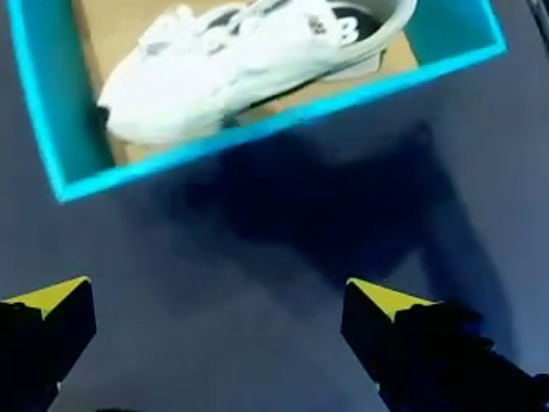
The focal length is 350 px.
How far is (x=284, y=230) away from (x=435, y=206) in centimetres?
18.9

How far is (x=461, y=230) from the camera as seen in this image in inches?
15.97

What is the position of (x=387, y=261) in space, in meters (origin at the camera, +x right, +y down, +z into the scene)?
(0.131, 0.066, 0.388)

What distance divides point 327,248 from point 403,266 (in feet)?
0.342

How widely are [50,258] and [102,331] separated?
99 millimetres

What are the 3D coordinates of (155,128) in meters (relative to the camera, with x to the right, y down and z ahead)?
(-0.095, -0.061, 0.263)

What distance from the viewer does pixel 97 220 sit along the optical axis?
32.2 centimetres

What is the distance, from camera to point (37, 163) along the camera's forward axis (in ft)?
0.990

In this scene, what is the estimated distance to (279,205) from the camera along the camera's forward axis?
0.355 metres

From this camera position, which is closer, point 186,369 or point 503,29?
point 186,369

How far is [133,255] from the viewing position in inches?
13.12

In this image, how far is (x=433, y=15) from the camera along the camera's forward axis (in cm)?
30.1

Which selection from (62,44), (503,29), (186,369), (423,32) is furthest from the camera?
(503,29)

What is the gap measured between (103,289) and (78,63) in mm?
235

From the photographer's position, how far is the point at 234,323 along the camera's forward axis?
1.191 feet

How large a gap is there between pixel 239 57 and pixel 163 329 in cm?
28.4

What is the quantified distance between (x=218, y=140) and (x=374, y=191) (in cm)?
22.5

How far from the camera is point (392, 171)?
375mm

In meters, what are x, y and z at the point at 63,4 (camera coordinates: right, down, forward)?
(-0.208, -0.200, 0.260)

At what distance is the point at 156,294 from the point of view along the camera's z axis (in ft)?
1.126

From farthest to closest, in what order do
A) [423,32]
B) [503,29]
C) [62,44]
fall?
[503,29] > [423,32] > [62,44]

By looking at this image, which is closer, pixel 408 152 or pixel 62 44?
pixel 62 44

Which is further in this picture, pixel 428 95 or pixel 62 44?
pixel 428 95
